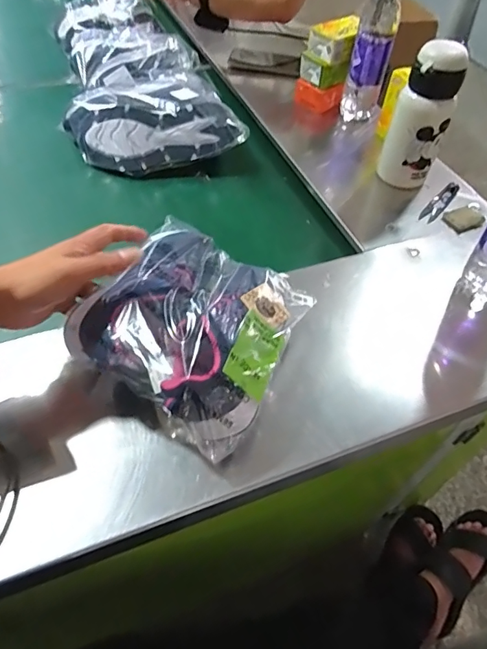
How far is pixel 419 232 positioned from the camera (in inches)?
26.27

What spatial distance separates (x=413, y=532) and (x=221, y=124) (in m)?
0.86

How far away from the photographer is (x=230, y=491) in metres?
0.41

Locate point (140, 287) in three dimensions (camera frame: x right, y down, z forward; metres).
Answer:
(-0.099, -0.035, 0.444)

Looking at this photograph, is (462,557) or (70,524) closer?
(70,524)

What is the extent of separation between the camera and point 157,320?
0.42 metres

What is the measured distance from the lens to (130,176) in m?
0.76

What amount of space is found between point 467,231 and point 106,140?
1.868ft

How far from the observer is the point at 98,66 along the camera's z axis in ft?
2.75

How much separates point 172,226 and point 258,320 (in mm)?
172

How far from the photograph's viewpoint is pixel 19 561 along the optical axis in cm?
37.1

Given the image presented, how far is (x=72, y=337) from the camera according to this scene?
0.44 metres

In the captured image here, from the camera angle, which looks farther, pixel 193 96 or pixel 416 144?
pixel 193 96

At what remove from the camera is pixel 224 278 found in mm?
458

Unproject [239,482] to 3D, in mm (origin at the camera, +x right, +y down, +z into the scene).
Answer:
(-4, 145, 423)

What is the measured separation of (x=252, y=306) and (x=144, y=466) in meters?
0.18

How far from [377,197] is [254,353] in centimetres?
45.3

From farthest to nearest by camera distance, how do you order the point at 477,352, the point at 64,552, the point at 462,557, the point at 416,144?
the point at 462,557
the point at 416,144
the point at 477,352
the point at 64,552

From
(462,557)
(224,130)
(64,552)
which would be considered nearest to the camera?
(64,552)

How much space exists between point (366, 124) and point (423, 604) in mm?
869

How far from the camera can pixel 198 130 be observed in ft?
2.43

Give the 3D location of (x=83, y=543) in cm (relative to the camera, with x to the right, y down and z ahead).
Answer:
(-13.2, 18.1, 38.3)

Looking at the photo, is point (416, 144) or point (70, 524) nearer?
point (70, 524)
